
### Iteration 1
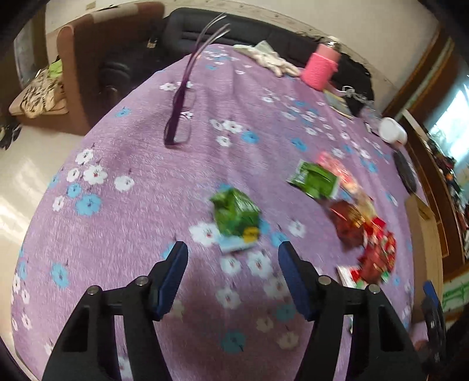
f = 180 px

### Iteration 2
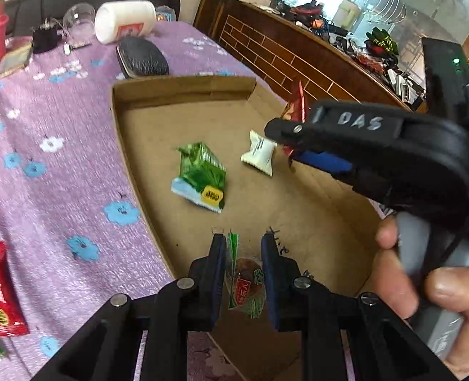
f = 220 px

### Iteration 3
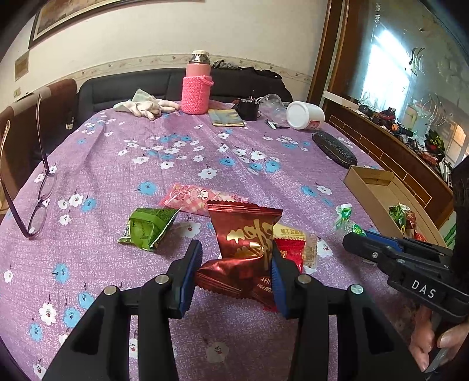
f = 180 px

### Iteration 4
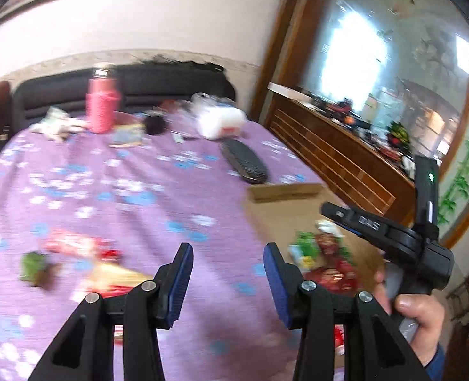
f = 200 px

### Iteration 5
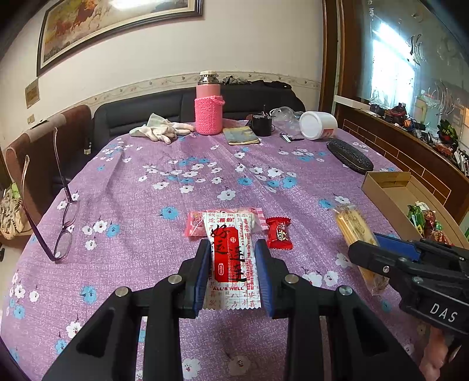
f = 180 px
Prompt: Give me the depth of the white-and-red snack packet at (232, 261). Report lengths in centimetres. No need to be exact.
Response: 11 cm

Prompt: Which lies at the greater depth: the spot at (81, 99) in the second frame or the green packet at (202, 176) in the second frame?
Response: The spot at (81, 99) in the second frame

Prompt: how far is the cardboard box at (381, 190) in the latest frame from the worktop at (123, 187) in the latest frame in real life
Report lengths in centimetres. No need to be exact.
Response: 44 cm

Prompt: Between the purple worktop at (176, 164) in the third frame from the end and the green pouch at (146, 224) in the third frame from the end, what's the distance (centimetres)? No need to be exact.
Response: 13 cm

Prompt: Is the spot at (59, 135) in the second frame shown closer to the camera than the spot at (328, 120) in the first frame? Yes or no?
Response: Yes

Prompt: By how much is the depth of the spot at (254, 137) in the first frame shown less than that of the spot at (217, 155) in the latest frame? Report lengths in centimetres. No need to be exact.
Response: 14 cm

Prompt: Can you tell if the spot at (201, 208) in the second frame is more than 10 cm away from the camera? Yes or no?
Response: Yes

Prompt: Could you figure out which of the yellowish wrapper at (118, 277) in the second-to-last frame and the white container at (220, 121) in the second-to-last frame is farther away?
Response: The white container

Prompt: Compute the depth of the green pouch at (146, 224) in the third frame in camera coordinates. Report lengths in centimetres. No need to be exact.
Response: 15 cm

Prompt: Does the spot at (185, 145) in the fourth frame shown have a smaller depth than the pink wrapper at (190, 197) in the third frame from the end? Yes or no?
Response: No

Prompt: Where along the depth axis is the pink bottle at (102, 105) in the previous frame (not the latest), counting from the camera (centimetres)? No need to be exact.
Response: 37 cm

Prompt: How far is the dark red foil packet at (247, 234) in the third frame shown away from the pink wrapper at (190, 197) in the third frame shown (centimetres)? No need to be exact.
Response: 10 cm

